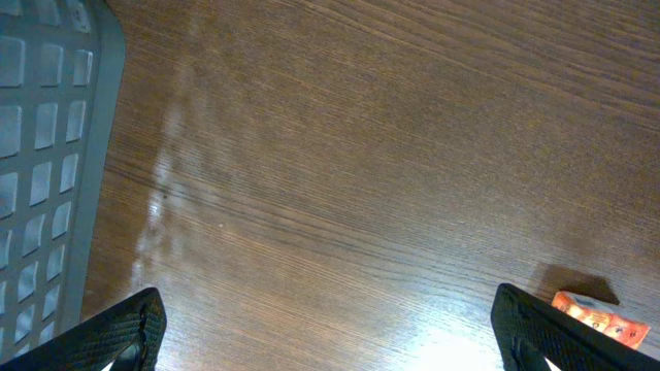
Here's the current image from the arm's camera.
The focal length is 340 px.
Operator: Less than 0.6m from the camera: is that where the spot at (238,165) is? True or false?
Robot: True.
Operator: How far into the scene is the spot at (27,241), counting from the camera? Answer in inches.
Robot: 8.0
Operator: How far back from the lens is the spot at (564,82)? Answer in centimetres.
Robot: 22.0
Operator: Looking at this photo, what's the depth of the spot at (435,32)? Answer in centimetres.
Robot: 22.1
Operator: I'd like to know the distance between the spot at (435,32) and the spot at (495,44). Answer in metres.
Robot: 0.040
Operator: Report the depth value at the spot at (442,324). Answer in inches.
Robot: 10.9
